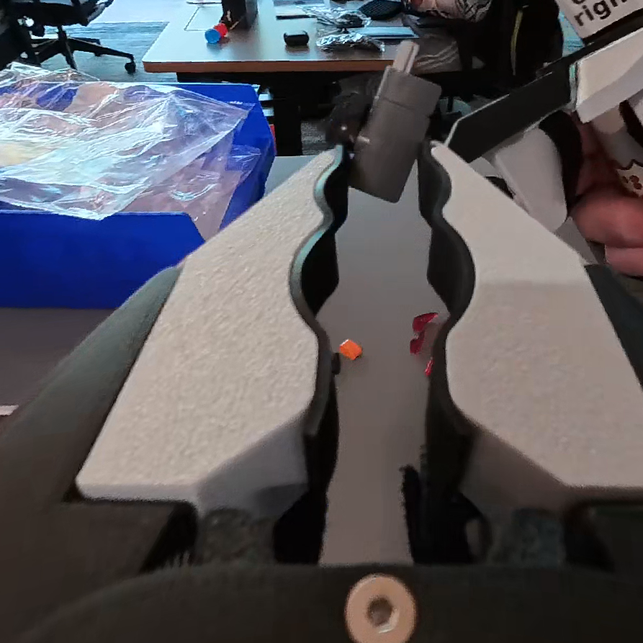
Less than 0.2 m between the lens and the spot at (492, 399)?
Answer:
yes
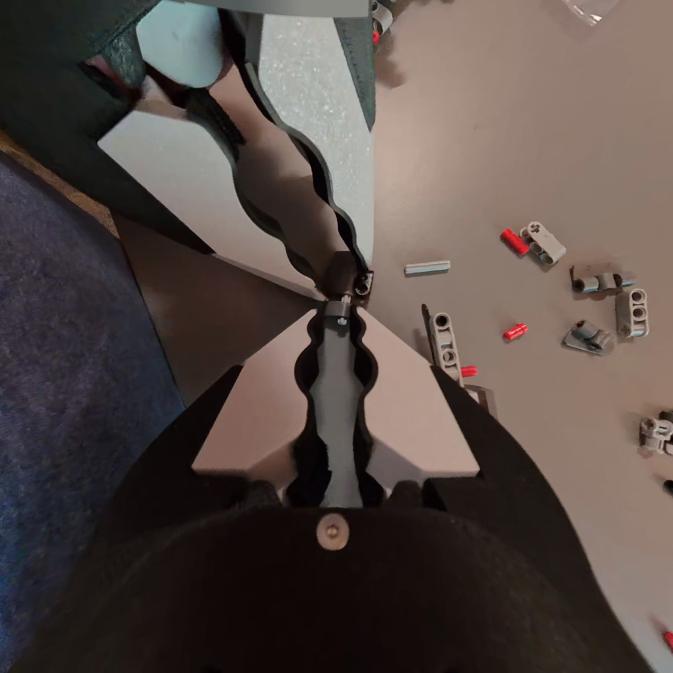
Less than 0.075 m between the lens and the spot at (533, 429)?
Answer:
no
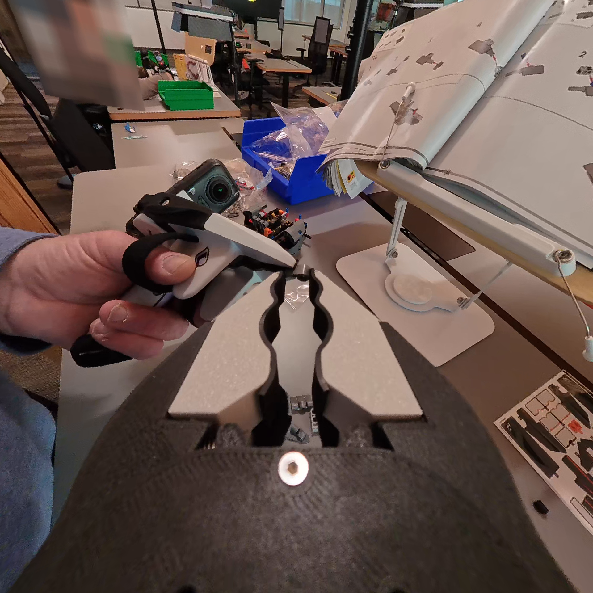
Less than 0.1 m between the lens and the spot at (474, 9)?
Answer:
no
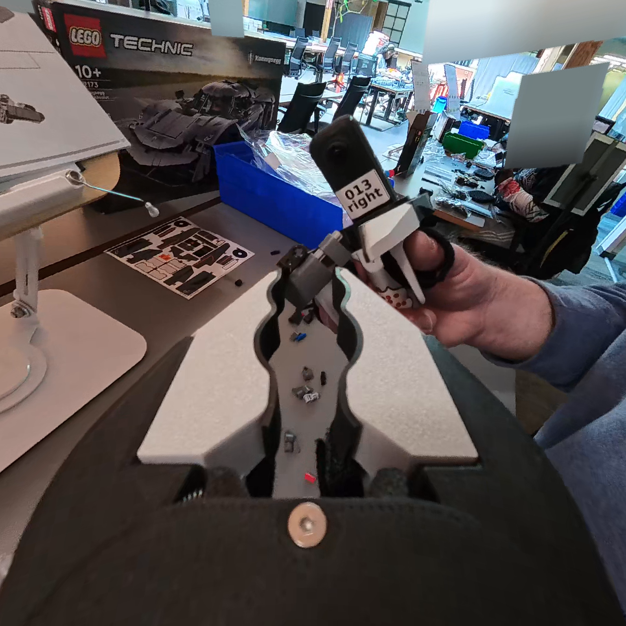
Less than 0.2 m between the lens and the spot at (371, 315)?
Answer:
yes
